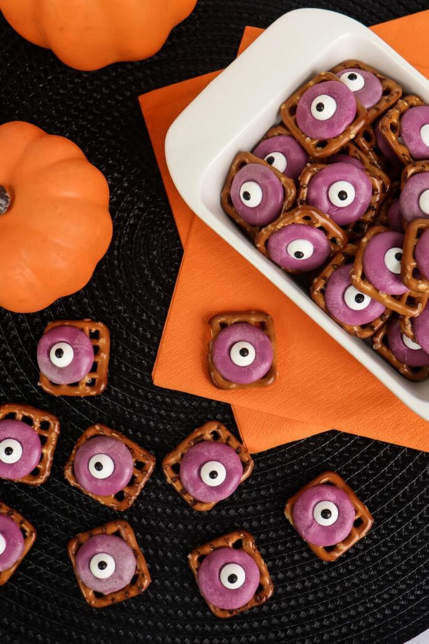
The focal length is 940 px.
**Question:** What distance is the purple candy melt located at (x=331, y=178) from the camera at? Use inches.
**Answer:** 15.1 inches

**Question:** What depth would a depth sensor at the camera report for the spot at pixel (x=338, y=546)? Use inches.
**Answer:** 17.5 inches

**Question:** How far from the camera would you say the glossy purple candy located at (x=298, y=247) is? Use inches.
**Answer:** 15.1 inches

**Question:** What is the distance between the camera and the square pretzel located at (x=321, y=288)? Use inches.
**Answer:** 15.5 inches

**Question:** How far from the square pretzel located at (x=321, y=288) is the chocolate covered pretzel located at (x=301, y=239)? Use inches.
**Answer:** 1.0 inches

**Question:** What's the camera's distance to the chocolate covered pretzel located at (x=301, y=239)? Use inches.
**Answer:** 15.1 inches

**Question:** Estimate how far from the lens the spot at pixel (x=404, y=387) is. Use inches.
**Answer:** 15.2 inches

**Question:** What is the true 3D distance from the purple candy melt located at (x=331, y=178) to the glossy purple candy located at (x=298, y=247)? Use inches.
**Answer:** 1.2 inches

